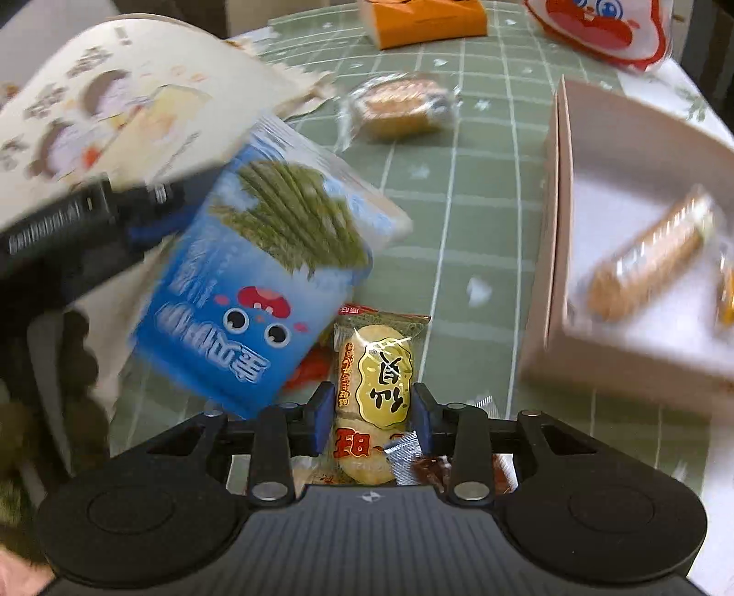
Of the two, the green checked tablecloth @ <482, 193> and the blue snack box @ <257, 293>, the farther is the green checked tablecloth.
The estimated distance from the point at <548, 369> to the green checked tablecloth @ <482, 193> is fourteen centimetres.
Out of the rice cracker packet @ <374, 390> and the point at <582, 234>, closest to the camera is the rice cracker packet @ <374, 390>.
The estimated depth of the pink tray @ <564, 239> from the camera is fourteen centimetres.
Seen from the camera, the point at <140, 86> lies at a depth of twenty-one centimetres.
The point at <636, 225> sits twenty centimetres from the camera.
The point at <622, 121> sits eighteen centimetres from the camera.
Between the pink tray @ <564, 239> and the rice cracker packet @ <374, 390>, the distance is eleven centimetres.
